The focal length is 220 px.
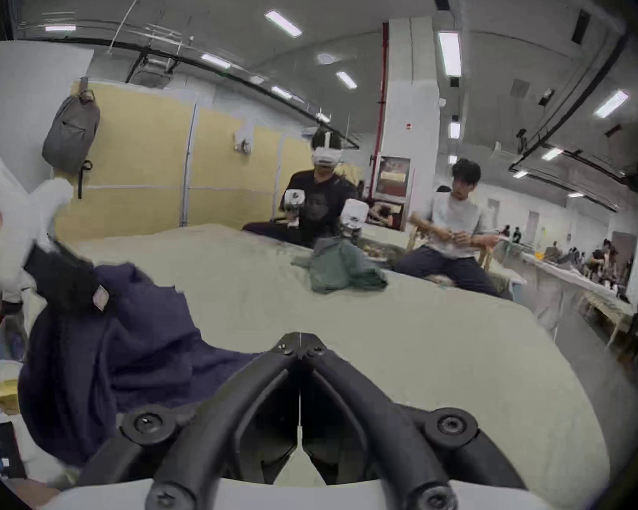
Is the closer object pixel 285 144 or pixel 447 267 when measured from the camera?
pixel 447 267

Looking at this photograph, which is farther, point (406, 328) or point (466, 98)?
point (466, 98)

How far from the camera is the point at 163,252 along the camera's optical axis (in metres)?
0.788

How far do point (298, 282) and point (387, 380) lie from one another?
45.8cm

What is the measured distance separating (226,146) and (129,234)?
1.041 meters

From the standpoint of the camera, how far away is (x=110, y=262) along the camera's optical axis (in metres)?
0.569

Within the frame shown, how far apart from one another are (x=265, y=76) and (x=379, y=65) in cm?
386.3

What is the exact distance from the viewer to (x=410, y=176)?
11.235ft

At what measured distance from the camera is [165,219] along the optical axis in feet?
4.267

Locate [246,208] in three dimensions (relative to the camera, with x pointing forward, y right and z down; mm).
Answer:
(1945, -675, -437)

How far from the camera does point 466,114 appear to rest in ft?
15.989

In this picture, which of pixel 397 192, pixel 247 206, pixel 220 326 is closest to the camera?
pixel 220 326

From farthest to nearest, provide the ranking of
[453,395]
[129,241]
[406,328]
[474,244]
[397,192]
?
1. [397,192]
2. [474,244]
3. [129,241]
4. [406,328]
5. [453,395]

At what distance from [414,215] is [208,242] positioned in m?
1.306

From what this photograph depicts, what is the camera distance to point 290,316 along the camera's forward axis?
20.93 inches

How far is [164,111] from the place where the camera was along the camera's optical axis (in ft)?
3.353

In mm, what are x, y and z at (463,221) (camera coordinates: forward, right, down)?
(1274, 977, -209)

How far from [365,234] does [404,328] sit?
1.659m

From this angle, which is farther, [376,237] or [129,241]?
[376,237]

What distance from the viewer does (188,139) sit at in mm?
1266

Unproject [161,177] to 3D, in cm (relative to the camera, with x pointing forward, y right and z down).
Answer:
(118.5, -108.2, -52.7)

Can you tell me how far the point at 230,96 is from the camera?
687.4 cm

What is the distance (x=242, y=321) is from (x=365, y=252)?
1572mm
